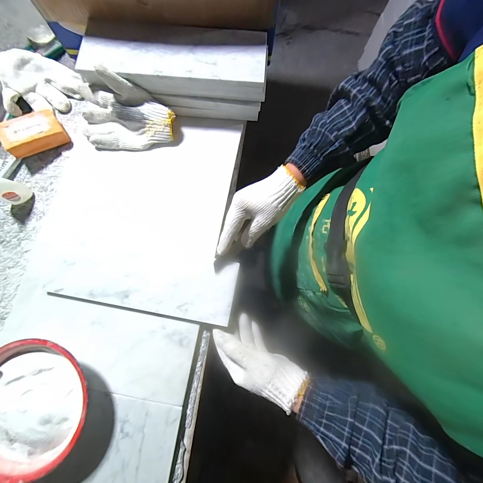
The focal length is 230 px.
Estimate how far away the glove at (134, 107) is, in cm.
39.4
